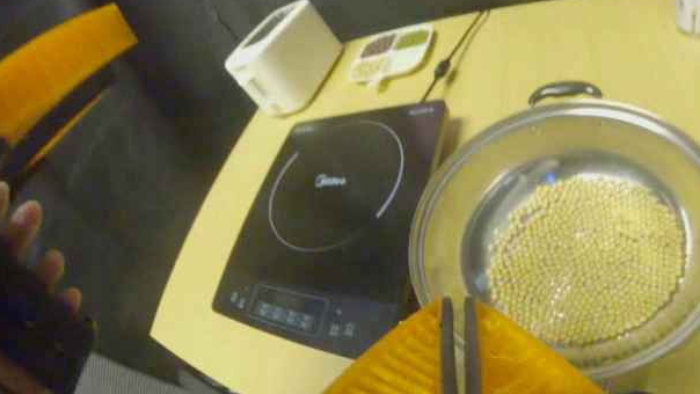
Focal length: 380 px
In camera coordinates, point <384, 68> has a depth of 61.6 cm.
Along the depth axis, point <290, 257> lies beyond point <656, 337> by 22.1 cm.
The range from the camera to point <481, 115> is 46.6 cm.
